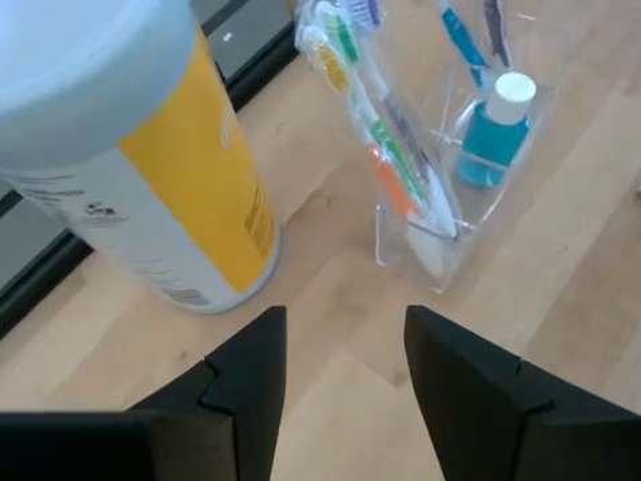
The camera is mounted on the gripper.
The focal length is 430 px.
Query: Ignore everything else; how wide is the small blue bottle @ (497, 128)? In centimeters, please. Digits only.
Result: 3.3
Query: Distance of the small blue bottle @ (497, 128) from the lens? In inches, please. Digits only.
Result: 10.4
